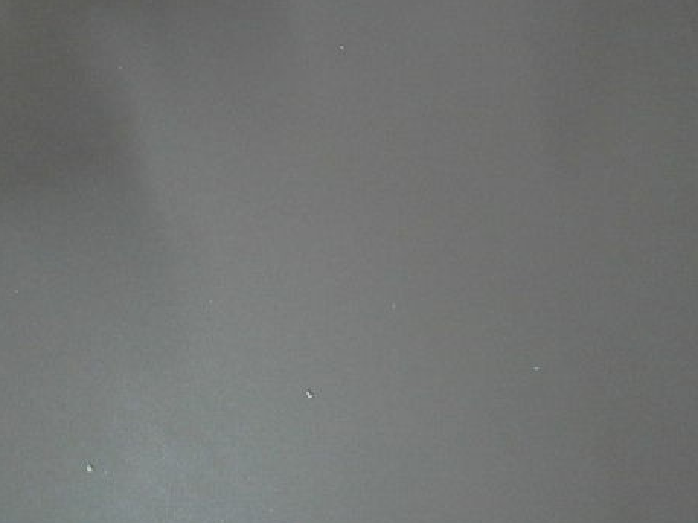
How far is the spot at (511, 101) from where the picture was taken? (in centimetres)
about 26.3 centimetres
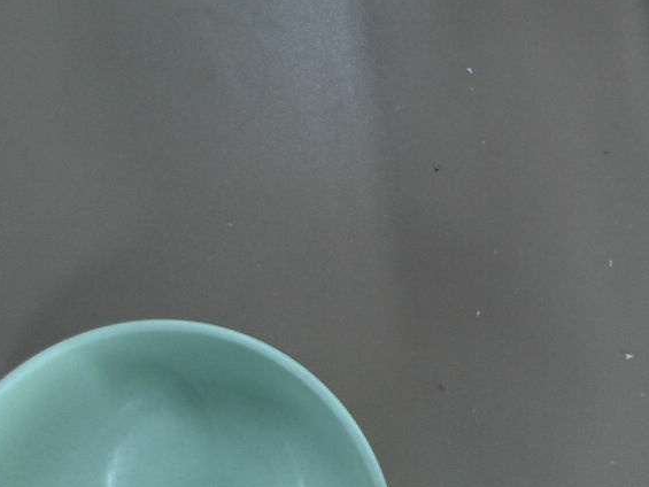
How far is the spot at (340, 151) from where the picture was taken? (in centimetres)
about 21.6 centimetres
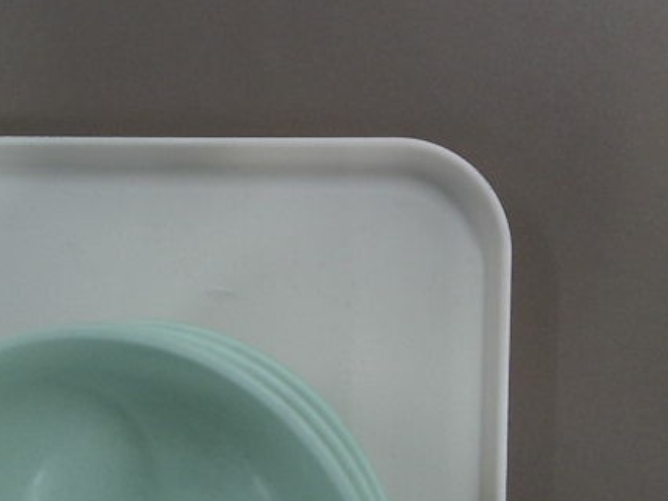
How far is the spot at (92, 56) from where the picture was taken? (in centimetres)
about 24.4 centimetres
